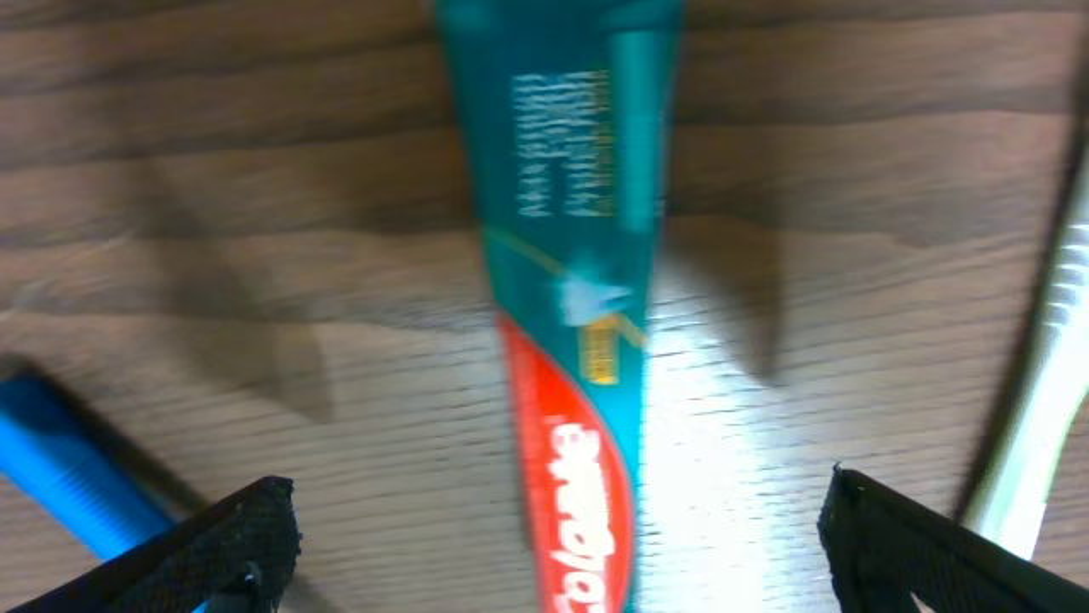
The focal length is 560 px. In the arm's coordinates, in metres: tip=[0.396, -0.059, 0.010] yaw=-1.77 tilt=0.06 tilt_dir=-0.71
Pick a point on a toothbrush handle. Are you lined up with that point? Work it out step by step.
Toothbrush handle: at (1038, 409)
Spot straight below the gripper: (543, 503)
Error right in the image ≈ 0.102 m
Error up in the image ≈ 0.006 m
Image right, in the arm's axes = (cos(yaw), sin(yaw)) = (cos(-1.77), sin(-1.77)) = (-0.198, -0.980)
Image up, in the arm's axes = (-sin(yaw), cos(yaw)) = (0.980, -0.198)
Move = error right · image right + error up · image up = 0.102 · (-0.198, -0.980) + 0.006 · (0.980, -0.198) = (-0.014, -0.101) m
Goal = tip + move = (0.396, -0.059) + (-0.014, -0.101) = (0.382, -0.160) m
Length of the move = √((-0.014)² + (-0.101)²) = 0.102 m
Lined up (within 0.02 m)? 0.102 ≥ 0.02, so no
